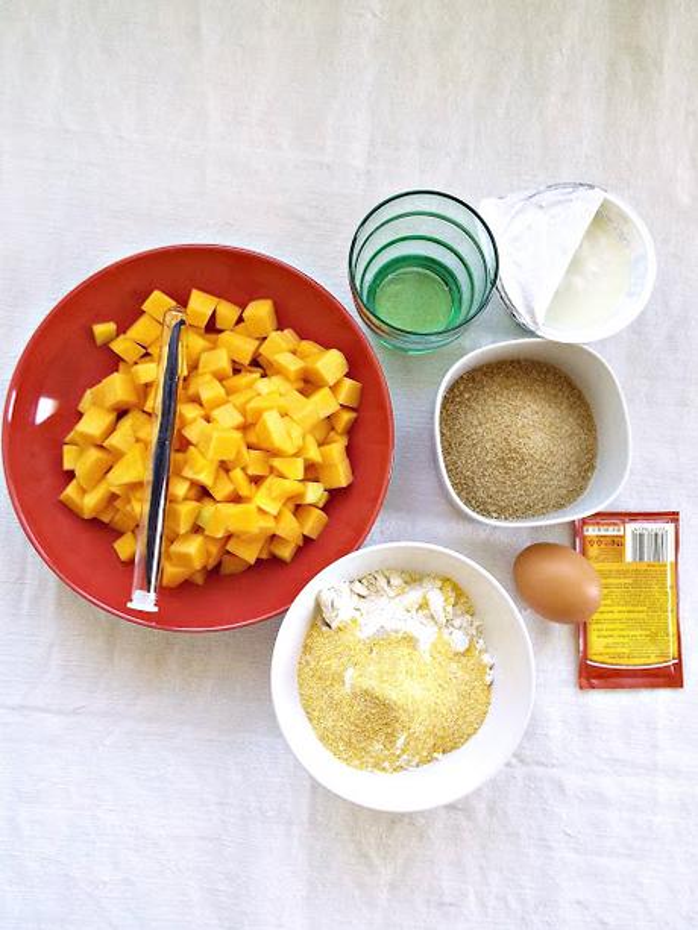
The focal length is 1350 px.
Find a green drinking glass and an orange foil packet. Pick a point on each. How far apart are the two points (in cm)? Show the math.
Green drinking glass: at (422, 269), depth ≈ 82.8 cm
Orange foil packet: at (631, 601), depth ≈ 83.6 cm
Difference across the image ≈ 24.3 cm
Depth difference = 83.6 - 82.8 = 0.8 cm
Distance = √(difference across the image² + depth difference²) = √(24.3² + 0.8²) = 24.3 cm
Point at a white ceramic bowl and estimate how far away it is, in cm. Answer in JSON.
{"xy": [451, 765], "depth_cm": 77.1}
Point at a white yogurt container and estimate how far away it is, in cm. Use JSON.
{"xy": [571, 261], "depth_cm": 78.1}
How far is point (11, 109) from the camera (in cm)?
83.4
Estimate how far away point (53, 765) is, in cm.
82.3
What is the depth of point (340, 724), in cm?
76.1
